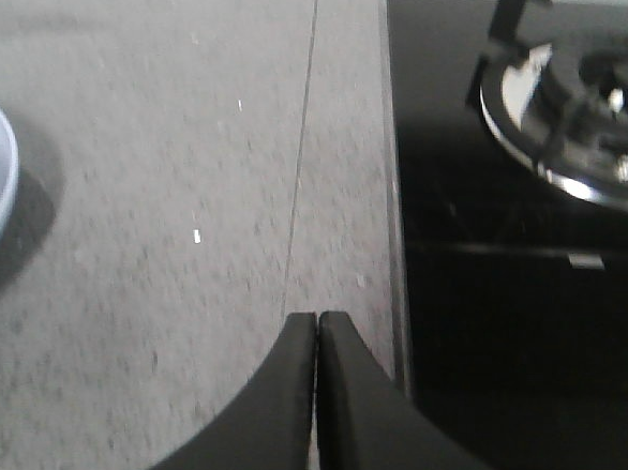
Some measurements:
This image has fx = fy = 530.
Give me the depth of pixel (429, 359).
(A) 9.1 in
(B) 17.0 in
(A) 9.1 in
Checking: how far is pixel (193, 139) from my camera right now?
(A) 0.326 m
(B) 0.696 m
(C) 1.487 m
(A) 0.326 m
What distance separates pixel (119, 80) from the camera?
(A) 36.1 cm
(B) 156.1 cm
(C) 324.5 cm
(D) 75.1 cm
(A) 36.1 cm
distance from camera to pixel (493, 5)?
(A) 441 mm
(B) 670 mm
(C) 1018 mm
(A) 441 mm
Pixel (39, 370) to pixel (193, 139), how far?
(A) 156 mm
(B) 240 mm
(A) 156 mm
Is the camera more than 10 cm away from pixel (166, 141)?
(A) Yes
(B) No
(A) Yes
